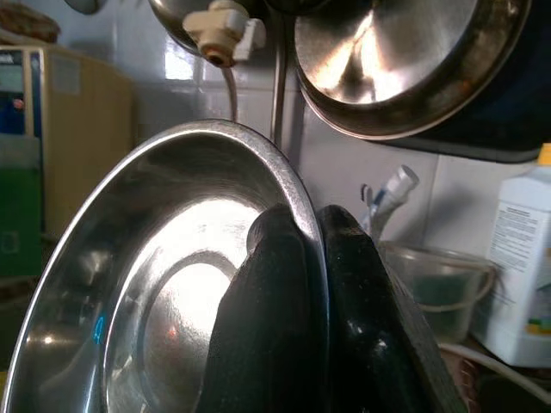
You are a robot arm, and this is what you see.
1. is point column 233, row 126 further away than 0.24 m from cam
No
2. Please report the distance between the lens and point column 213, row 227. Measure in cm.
Approx. 16.5 cm
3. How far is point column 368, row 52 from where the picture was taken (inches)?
Approx. 15.6 in
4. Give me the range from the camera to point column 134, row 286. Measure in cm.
Approx. 18.0 cm
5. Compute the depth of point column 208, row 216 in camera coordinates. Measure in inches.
Approx. 6.6 in
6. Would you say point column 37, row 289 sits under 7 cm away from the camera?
No
